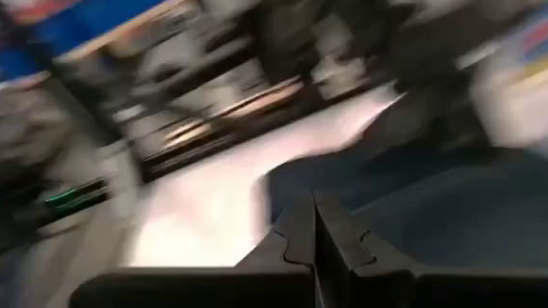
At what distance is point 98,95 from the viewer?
1.782 feet

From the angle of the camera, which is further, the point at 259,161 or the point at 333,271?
the point at 259,161

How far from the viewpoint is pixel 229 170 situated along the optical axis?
530 millimetres

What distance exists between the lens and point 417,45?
23.3cm

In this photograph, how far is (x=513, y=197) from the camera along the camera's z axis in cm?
27.8

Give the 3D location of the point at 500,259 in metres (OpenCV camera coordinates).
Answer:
(0.187, 0.087, 0.247)

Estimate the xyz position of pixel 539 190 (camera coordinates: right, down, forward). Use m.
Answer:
(0.244, 0.033, 0.274)

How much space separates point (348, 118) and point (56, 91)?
18.58 inches

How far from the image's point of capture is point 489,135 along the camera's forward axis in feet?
0.86

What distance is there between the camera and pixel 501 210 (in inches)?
10.82

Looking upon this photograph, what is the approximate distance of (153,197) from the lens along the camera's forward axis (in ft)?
1.86

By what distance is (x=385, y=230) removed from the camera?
31.3cm

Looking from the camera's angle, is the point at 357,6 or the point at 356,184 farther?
the point at 356,184

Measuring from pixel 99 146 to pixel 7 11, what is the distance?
231 mm

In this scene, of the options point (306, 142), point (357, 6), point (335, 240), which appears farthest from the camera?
point (306, 142)

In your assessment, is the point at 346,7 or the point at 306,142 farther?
the point at 306,142

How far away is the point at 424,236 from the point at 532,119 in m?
0.20

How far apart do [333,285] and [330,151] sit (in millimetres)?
383

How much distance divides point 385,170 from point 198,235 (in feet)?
0.89

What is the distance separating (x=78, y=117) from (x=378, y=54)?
50.2 cm

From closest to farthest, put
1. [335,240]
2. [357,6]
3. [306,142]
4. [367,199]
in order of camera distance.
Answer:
[335,240], [357,6], [367,199], [306,142]

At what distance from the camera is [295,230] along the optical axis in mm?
73

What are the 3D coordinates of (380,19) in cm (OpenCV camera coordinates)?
(8.4, -10.6, 23.8)
